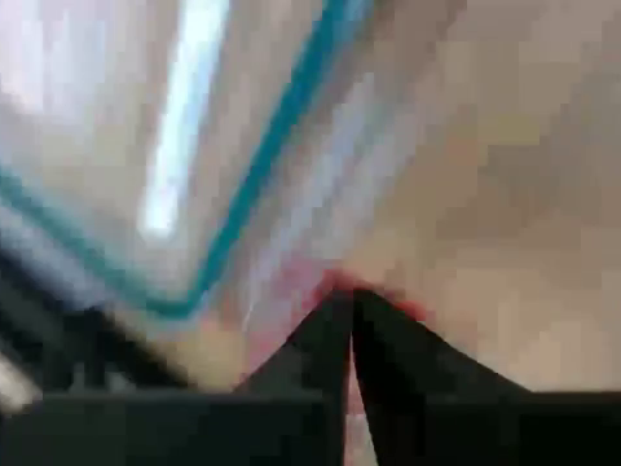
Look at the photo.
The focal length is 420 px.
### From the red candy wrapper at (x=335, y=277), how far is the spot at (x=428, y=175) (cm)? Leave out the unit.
4.7

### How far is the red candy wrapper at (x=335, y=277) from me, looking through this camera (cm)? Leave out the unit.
14.4

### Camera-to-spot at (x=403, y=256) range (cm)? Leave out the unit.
13.2

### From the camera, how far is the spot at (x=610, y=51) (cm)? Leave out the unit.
9.4

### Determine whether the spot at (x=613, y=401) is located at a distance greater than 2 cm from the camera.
Yes

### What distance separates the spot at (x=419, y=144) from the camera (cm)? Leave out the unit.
11.7

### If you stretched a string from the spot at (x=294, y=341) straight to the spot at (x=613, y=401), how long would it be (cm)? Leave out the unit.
4.9

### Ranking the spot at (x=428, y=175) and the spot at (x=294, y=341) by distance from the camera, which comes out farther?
spot at (x=428, y=175)

